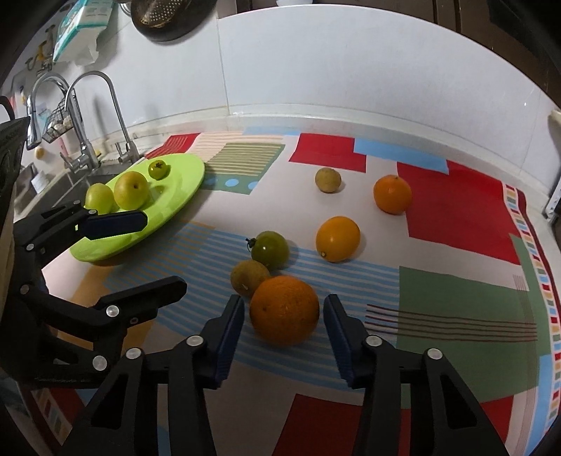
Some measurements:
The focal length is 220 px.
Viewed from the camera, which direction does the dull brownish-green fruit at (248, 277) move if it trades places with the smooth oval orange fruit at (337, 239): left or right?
right

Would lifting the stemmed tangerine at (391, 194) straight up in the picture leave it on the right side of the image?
yes

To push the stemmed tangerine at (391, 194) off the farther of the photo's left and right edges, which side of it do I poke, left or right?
right

